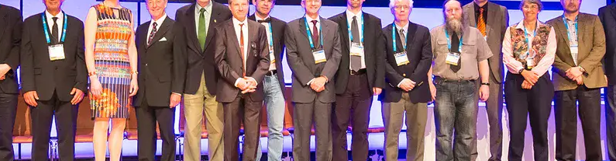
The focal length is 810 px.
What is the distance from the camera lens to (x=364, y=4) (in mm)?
6399

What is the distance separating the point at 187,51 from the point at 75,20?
712 millimetres

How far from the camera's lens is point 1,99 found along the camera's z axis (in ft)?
15.1

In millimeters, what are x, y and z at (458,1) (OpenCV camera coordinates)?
(1064, -563, 5838)

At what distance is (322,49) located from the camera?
17.2 ft

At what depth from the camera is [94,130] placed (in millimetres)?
4831

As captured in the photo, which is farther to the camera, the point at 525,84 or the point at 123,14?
the point at 525,84

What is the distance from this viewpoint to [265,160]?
6779 millimetres

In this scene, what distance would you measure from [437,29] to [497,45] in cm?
47

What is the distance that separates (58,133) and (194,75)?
89 cm

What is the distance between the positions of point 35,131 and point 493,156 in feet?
10.5

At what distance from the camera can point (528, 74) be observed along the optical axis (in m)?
5.72

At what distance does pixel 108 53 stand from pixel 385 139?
2010 mm

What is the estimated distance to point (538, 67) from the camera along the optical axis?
575 centimetres

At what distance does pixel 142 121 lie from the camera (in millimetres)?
4956

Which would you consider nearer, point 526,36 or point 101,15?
point 101,15

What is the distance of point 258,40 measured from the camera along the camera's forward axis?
5.07 meters

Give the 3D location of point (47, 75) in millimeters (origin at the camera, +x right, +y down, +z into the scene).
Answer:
(-1522, -30, 4601)

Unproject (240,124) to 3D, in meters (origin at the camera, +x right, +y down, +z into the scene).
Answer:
(-0.45, 0.29, 5.31)

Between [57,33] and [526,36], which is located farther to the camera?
[526,36]

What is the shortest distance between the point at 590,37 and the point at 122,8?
332 centimetres
